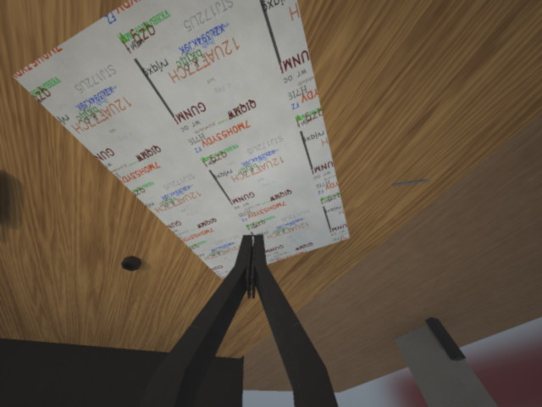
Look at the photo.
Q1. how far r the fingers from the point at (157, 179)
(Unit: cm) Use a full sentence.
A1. The gap from the gripper tips to the point at (157, 179) is around 14 cm.

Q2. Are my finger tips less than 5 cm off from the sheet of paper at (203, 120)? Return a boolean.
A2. false

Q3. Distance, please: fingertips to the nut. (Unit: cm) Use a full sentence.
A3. The gap between the jaw tips and the nut is about 23 cm.

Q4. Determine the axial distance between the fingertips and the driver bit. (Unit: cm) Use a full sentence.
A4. The axial distance from the jaws to the driver bit is 11 cm.

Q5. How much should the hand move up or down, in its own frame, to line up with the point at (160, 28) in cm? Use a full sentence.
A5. To bring the jaws onto the point at (160, 28) vertically in the wrist view, the gripper should travel 12 cm up.

